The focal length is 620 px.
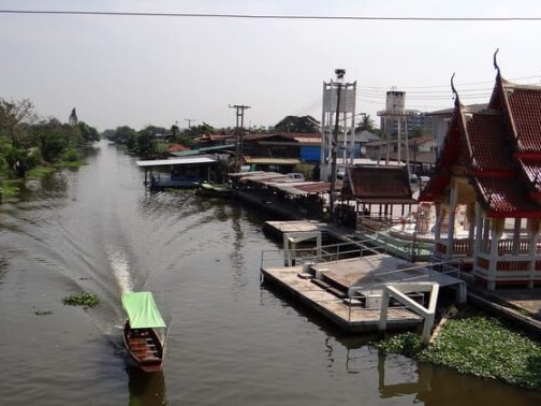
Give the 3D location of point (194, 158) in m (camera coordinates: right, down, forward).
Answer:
(-9.14, -5.35, 76.12)

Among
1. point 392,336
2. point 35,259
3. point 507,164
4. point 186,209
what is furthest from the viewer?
point 186,209

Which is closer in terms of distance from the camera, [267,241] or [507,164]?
[507,164]

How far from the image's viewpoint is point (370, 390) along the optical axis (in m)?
15.5

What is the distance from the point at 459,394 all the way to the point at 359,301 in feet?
20.4

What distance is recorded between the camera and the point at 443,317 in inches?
781

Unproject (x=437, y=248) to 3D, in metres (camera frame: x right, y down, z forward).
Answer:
(6.86, 1.87, 24.98)

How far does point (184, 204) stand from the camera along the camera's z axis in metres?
57.1

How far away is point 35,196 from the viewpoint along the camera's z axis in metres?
60.9

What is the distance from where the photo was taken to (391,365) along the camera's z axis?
16912mm

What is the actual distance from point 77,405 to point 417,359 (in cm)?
904

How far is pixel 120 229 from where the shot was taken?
134ft

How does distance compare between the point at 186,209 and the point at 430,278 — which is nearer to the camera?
the point at 430,278

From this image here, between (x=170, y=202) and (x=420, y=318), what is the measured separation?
41684mm

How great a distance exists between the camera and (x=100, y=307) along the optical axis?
2246 cm

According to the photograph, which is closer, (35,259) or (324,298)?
(324,298)

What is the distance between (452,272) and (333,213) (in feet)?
56.5

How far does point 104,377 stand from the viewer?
1588 cm

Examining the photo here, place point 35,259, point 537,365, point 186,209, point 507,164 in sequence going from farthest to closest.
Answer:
point 186,209
point 35,259
point 507,164
point 537,365

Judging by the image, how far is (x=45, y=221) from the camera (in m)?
43.9

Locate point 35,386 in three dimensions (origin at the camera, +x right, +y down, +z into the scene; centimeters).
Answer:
(-578, 453, 1532)

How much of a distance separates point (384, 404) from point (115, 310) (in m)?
11.1

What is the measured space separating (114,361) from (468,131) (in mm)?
14421
